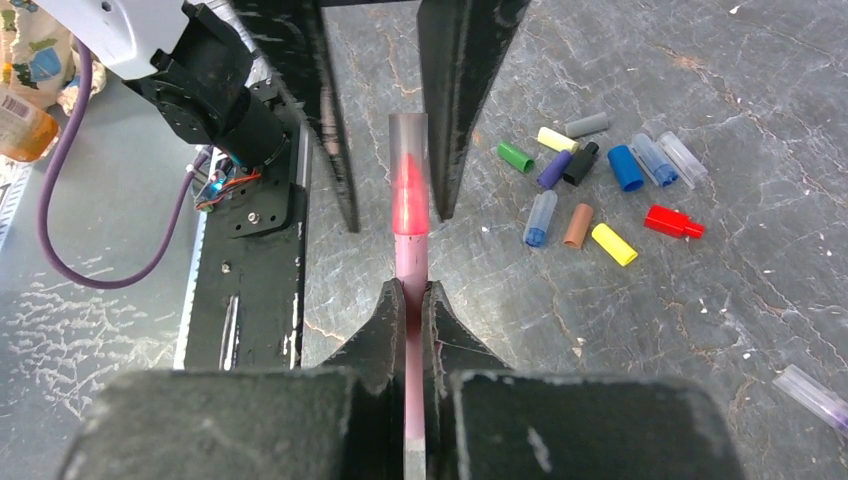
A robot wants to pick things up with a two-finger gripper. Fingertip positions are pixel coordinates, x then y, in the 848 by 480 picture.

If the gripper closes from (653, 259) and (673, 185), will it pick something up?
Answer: No

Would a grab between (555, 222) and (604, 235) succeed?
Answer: No

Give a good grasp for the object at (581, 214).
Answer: [[562, 260], [594, 197]]

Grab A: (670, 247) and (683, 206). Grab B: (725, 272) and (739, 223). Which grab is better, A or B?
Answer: A

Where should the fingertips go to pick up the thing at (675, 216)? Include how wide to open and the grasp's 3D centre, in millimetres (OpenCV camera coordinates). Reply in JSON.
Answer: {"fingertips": [[661, 248], [684, 205]], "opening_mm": 34, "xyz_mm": [165, -10, 283]}

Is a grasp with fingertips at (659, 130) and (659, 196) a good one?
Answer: Yes

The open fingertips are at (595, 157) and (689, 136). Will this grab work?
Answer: No

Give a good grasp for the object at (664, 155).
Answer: [[606, 189], [691, 142]]

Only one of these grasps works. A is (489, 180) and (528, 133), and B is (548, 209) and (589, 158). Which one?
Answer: A

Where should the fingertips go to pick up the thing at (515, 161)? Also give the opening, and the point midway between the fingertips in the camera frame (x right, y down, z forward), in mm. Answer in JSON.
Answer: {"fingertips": [[502, 173], [527, 146]], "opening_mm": 30, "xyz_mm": [74, -65, 344]}

